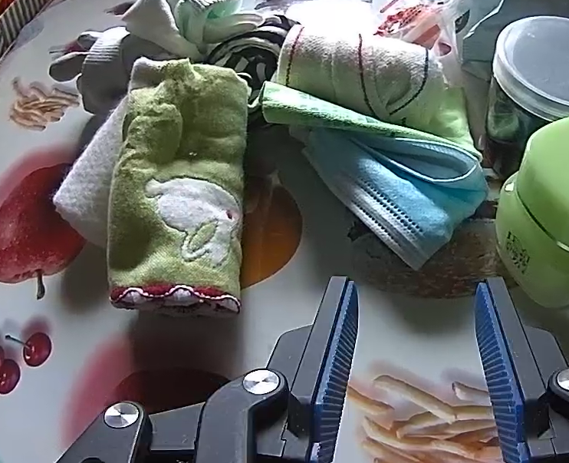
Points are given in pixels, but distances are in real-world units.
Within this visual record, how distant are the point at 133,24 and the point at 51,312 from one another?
0.16m

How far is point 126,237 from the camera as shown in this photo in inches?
7.05

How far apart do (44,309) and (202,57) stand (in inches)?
6.07

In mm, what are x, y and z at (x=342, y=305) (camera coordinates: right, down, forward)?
(13, 17, 110)

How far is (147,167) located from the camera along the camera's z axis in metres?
0.19

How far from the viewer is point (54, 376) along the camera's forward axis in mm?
193

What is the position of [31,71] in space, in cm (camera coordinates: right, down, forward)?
(-22.2, -12.0, 34.1)

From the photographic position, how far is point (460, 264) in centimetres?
18.8

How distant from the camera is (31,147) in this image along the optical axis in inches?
11.24

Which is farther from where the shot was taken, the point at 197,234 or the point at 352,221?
the point at 352,221

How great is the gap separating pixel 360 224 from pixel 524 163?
0.272 ft

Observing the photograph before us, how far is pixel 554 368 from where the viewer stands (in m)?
0.08

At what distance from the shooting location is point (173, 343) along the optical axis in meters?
0.19

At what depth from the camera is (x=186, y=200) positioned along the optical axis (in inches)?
7.33

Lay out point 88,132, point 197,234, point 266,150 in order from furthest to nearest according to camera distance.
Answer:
point 88,132 > point 266,150 > point 197,234

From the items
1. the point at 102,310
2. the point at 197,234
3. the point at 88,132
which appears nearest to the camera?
the point at 197,234

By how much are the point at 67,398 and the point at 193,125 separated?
134mm

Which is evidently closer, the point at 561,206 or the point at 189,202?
the point at 561,206

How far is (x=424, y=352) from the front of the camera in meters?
0.17

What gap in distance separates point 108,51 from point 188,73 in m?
0.09

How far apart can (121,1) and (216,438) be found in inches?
16.71

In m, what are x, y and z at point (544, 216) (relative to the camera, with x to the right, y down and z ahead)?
(0.085, -0.003, 0.138)

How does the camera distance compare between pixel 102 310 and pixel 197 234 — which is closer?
pixel 197 234
